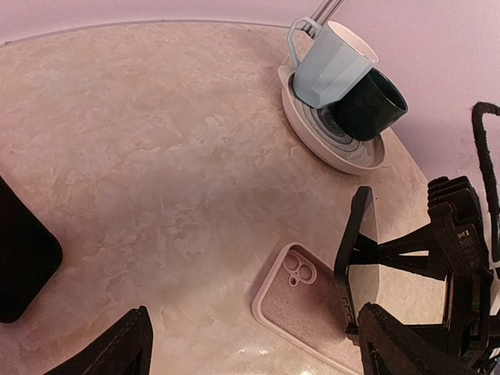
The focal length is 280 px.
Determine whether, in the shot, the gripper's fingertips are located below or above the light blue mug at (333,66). The gripper's fingertips appear below the light blue mug at (333,66) in the shot.
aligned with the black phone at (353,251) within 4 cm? no
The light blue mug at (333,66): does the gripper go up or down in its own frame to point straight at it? Move the gripper up.
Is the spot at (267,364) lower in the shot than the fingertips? Yes.
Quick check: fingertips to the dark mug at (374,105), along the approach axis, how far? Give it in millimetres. Looks like 285 mm.
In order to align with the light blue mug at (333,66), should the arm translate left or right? The answer is right.
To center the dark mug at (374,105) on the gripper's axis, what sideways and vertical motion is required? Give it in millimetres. It's 166 mm right and 39 mm up in the gripper's frame.
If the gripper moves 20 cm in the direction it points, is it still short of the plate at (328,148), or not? yes
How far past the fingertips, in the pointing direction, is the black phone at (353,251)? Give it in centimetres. Roughly 5.3 cm.
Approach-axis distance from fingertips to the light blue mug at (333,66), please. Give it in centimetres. Around 27.6 cm forward.
